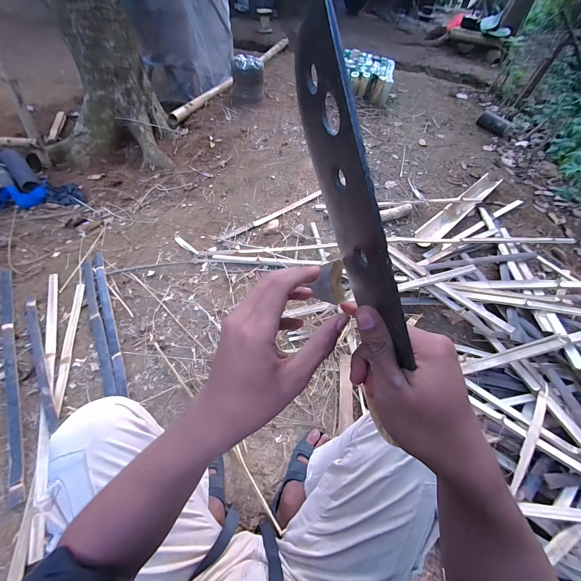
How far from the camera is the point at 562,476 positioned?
0.670m

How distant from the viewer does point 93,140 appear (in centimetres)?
160.7

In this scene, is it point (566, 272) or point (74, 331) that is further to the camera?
point (566, 272)

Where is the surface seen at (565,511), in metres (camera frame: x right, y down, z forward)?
(0.644, 0.518, 0.636)

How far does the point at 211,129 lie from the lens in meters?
1.806

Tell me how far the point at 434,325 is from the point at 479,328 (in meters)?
0.153

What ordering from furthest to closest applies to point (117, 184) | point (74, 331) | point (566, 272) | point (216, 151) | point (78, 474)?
point (216, 151) → point (117, 184) → point (566, 272) → point (74, 331) → point (78, 474)

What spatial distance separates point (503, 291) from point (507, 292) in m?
0.014

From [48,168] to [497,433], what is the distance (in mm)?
2482

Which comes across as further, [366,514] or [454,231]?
[454,231]

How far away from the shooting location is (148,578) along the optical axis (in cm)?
36.9

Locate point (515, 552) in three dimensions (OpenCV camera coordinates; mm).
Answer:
(161, 188, 194)

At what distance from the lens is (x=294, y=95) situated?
83.87 inches

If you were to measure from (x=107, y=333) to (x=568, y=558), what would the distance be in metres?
1.380

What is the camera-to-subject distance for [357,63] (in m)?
2.229

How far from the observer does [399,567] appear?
377 millimetres

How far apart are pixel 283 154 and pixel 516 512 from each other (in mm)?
1805

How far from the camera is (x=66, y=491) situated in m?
0.356

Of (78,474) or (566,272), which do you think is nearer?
(78,474)

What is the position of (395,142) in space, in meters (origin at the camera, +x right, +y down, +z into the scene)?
(0.733, -1.040, 1.900)

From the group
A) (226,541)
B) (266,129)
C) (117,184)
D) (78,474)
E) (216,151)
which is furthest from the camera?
(266,129)

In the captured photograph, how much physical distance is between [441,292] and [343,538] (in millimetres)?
839

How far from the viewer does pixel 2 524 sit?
2.127ft
